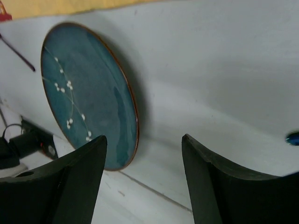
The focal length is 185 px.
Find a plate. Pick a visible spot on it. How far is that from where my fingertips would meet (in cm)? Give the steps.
Where the fingertips would meet: pixel (143, 137), depth ≈ 14.9 cm
Plate: pixel (89, 93), depth ≈ 26.8 cm
Ahead = object depth - fingertip depth = 26.8 - 14.9 = 11.9 cm
Right of the fingertips ≈ -8.3 cm
Down from the fingertips ≈ -4.8 cm
Distance = sqrt(ahead^2 + right^2 + down^2) = sqrt(11.9^2 + (-8.3)^2 + (-4.8)^2) = 15.3 cm
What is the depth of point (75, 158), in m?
0.093
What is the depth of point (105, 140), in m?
0.140
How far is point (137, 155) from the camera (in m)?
0.277
